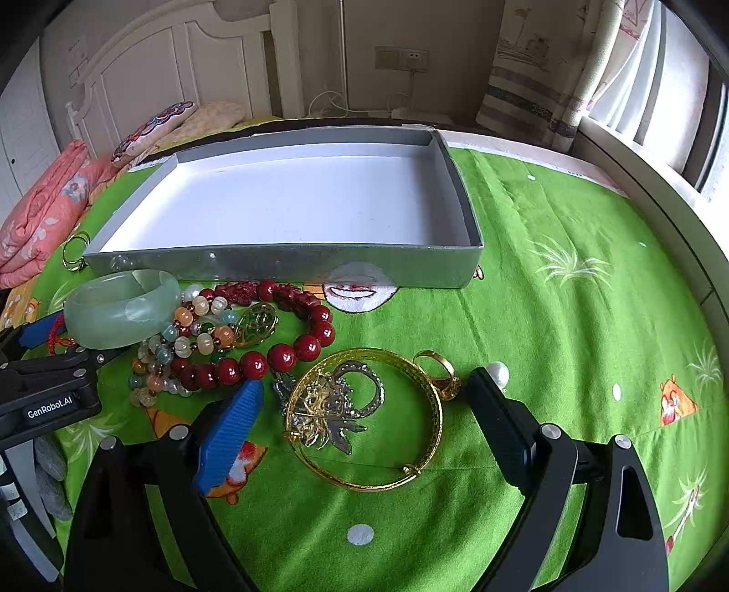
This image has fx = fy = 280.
1. camera to pixel (289, 168) distance pls
No need to be exact. Say it as you would aloud.
twenty-three centimetres
2. Along the viewing direction, how far away is pixel (481, 157)? No need to be exact. Say it as you would aloud.
twenty-six centimetres
3. 20 centimetres — is pixel (241, 311) closer than that to the camera? Return a boolean.
true
4. From pixel (506, 488), how far is pixel (380, 433)? No need to be exact. Say it as you would aloud.
six centimetres
5. distance pixel (481, 347) and pixel (241, 311)
No need to be exact. Say it as you would aloud.
twelve centimetres
6. Could you tell me how far apart pixel (295, 246) and pixel (481, 157) really are? No need to be exact. Say it as you would aloud.
twenty-four centimetres
7. Please determine whether pixel (481, 347) is closer to the camera than pixel (380, 433). Return a boolean.
false
